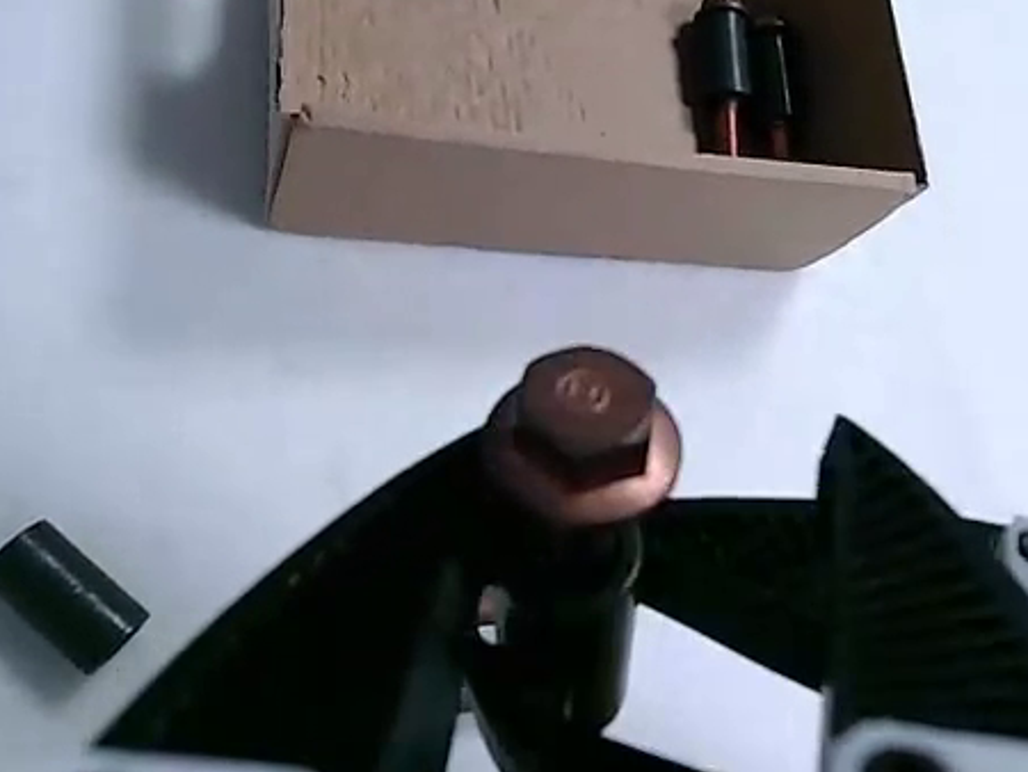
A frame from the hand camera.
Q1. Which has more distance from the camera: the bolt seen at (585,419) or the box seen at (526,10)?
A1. The box

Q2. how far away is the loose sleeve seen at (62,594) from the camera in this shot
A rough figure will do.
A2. Around 23 centimeters

